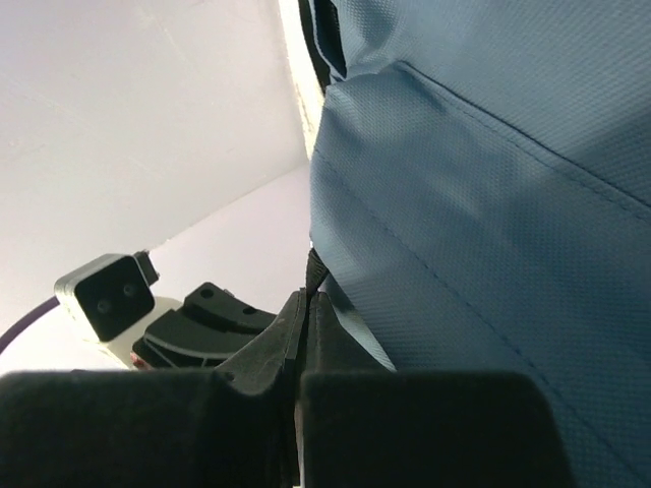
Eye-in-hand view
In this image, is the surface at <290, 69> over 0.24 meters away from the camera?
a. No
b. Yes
b. Yes

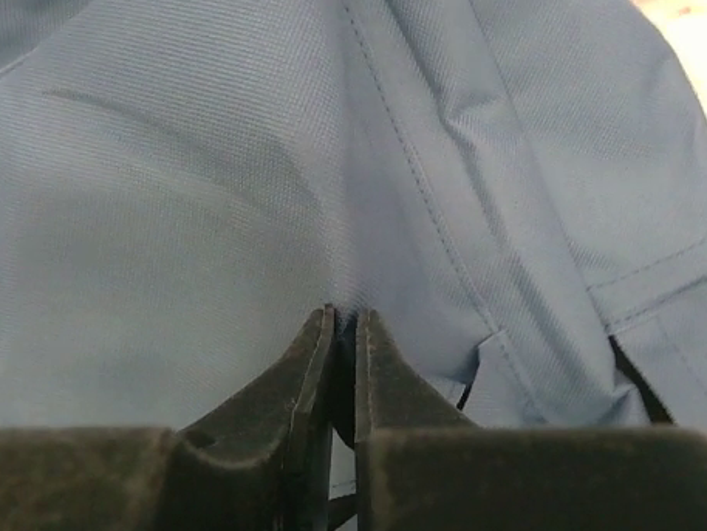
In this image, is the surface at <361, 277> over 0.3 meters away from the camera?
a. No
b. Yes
a. No

